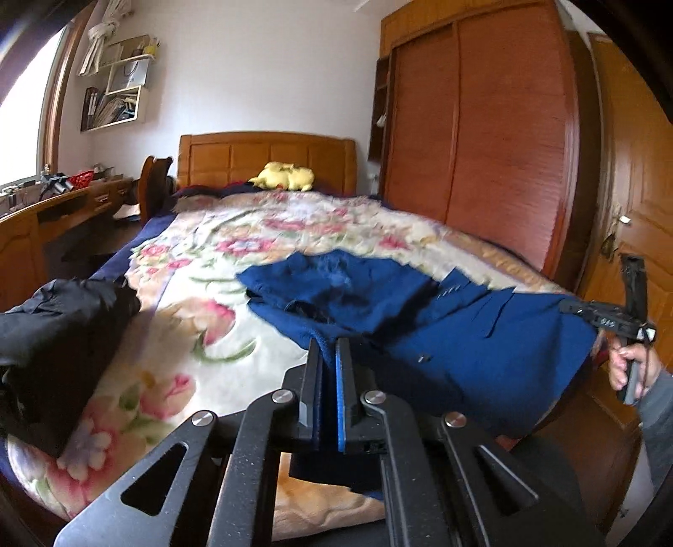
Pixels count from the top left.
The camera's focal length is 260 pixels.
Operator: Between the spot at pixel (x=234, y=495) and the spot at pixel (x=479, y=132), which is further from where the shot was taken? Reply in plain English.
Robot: Ranking the spot at pixel (x=479, y=132) and the spot at pixel (x=234, y=495) by depth, the farther comes out as the spot at pixel (x=479, y=132).
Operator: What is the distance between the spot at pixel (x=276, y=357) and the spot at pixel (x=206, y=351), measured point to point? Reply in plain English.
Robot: Measured point to point, the spot at pixel (x=276, y=357) and the spot at pixel (x=206, y=351) are 11.0 centimetres apart.
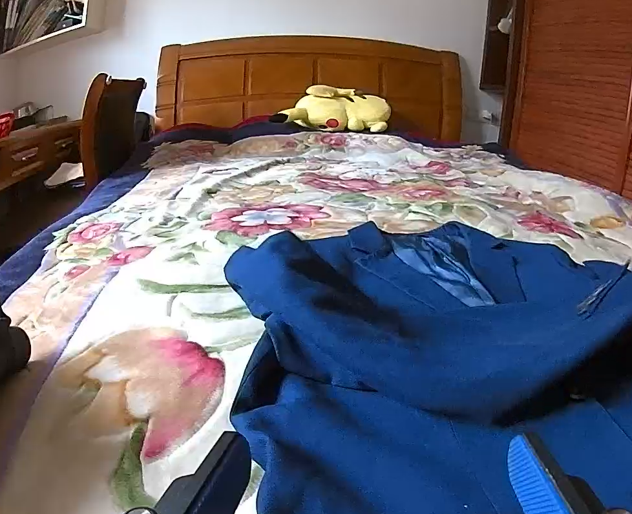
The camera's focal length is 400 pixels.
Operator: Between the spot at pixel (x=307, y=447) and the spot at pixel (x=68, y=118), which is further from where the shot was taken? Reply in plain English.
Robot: Ranking the spot at pixel (x=68, y=118) and the spot at pixel (x=307, y=447) by depth, the farther comes out as the spot at pixel (x=68, y=118).
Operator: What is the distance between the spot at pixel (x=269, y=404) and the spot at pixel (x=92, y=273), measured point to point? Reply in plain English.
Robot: Measured point to point, the spot at pixel (x=269, y=404) and the spot at pixel (x=92, y=273) are 36.0 centimetres apart.
